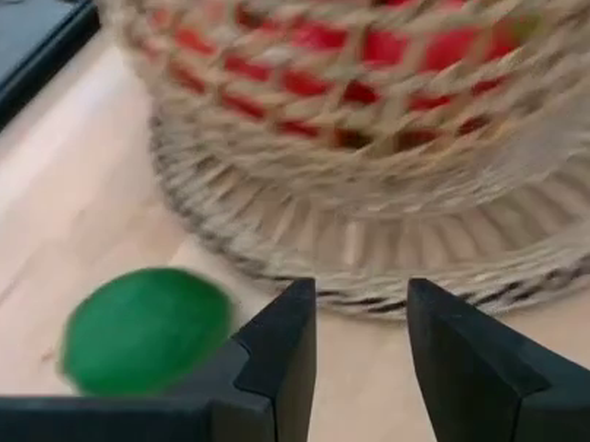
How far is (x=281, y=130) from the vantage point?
0.651 feet

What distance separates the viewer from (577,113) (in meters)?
0.280

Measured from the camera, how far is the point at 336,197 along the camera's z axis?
0.281m

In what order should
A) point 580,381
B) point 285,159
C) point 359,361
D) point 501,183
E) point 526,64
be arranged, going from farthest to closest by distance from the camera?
1. point 501,183
2. point 359,361
3. point 285,159
4. point 526,64
5. point 580,381

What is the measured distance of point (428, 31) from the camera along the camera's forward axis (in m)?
0.148

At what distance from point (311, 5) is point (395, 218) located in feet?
0.477

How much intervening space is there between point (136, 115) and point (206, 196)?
0.113 m

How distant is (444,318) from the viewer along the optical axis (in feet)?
0.264

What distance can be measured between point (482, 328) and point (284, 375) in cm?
3.4

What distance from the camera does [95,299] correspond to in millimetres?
238

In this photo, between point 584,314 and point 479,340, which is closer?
point 479,340

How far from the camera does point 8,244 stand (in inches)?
13.14

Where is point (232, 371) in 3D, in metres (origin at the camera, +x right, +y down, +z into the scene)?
(-0.008, 0.020, 0.064)

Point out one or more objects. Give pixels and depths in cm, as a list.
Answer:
- lime (146, 328): 22.3 cm

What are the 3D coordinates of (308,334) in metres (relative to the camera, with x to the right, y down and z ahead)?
(0.003, 0.022, 0.092)

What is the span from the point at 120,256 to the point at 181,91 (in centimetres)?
14.0

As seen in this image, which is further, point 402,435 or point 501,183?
point 501,183

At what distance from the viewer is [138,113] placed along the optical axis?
1.229ft
